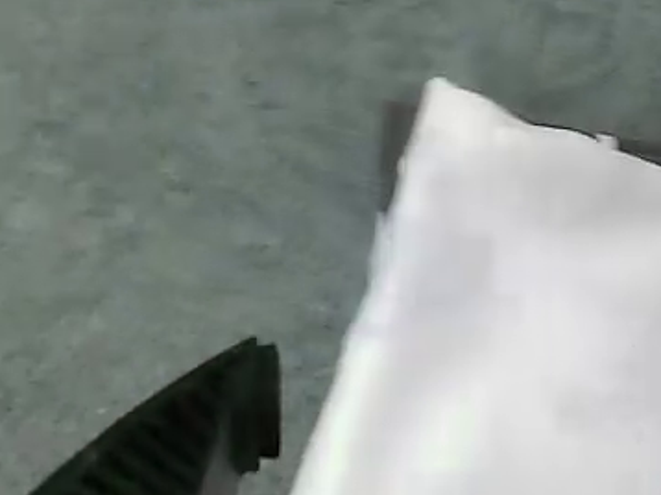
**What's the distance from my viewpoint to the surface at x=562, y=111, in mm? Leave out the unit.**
247

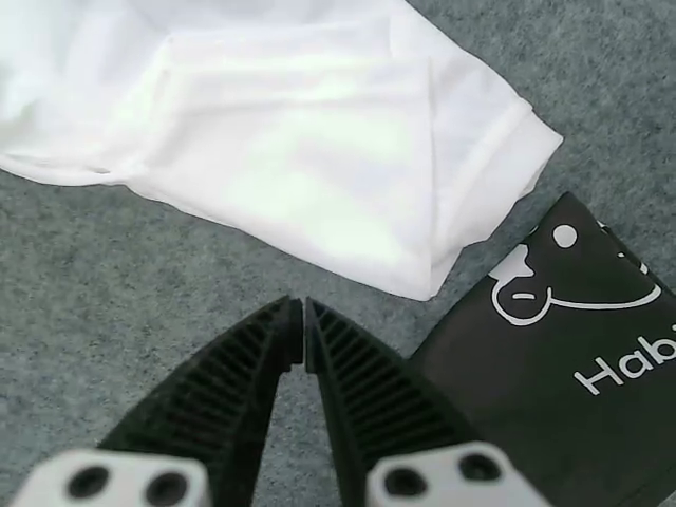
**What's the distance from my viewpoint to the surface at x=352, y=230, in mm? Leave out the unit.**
220

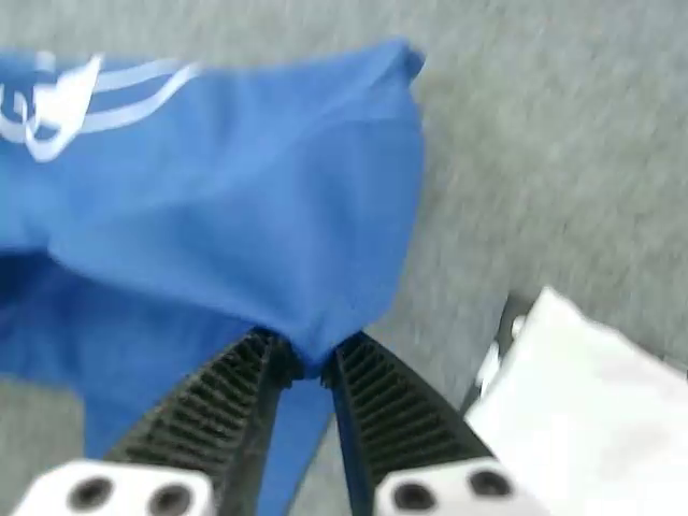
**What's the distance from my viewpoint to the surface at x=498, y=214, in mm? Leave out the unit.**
267

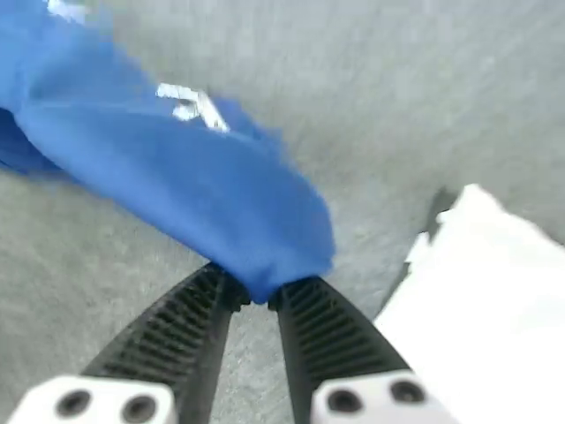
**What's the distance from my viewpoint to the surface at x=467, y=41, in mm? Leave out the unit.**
260

